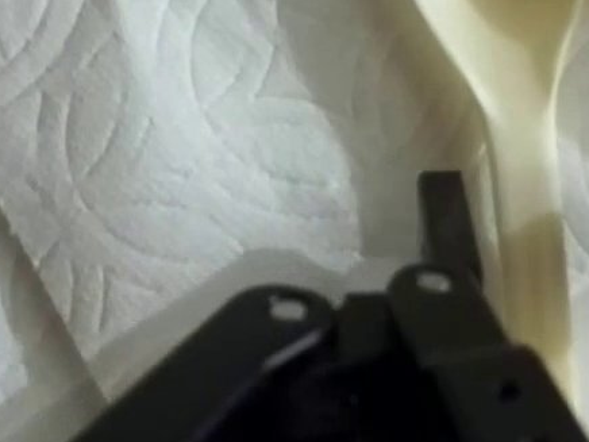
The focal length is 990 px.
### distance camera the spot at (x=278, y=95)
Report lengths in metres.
0.186

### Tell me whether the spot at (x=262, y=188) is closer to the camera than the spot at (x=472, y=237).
no

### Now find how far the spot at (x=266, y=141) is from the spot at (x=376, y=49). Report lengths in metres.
0.027

